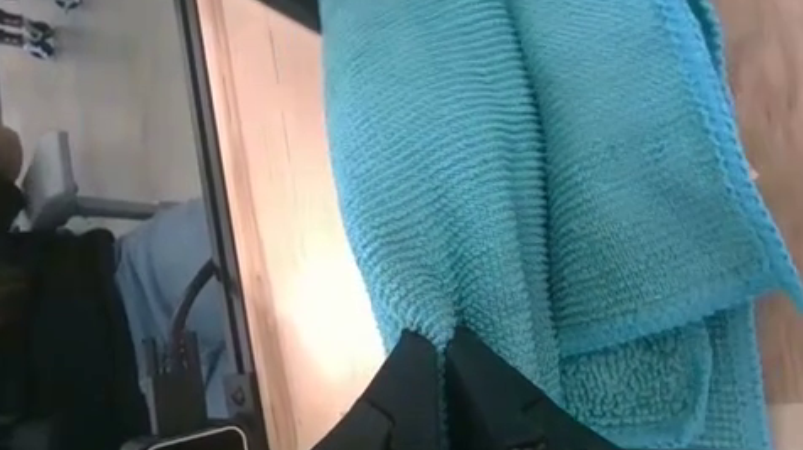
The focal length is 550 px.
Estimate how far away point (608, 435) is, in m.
0.11
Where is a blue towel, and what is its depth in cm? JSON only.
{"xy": [560, 226], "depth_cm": 11.7}
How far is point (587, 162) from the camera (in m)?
0.12
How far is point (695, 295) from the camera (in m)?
0.10
